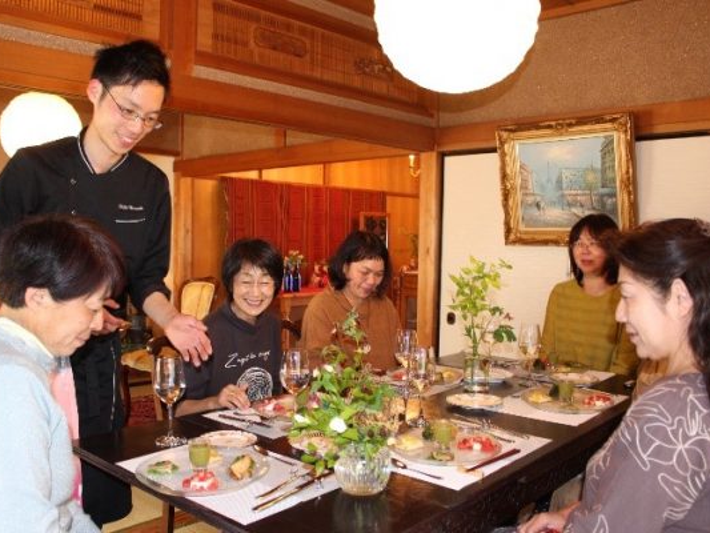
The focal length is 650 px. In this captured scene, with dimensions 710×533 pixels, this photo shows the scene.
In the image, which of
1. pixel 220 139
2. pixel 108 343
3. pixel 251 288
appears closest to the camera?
pixel 108 343

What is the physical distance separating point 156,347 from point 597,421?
164cm

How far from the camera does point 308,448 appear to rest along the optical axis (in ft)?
4.59

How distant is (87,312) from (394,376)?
150 centimetres

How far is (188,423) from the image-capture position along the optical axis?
1.87m

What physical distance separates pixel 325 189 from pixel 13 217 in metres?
5.70

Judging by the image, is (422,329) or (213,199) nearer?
(422,329)

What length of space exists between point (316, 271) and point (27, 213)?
5390 millimetres

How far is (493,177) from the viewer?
3951 millimetres

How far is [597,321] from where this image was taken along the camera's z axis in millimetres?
3185

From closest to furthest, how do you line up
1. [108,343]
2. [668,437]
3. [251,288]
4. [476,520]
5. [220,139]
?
1. [668,437]
2. [476,520]
3. [108,343]
4. [251,288]
5. [220,139]

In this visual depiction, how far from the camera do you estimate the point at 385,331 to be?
3.10 m

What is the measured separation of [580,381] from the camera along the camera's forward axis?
2.58m

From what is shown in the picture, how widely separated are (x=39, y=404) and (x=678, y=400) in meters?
1.14

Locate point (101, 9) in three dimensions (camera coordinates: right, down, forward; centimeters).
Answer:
(-95, -96, 240)

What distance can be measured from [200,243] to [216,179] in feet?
2.27

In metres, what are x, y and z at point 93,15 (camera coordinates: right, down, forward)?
(-0.97, -0.93, 2.39)

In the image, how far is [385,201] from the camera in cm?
826

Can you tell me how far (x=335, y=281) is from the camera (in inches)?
120

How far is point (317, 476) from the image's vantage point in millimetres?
1409

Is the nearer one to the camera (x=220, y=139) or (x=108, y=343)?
(x=108, y=343)

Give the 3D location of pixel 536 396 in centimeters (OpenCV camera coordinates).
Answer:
(62, 44, 222)

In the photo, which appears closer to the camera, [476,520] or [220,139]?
[476,520]
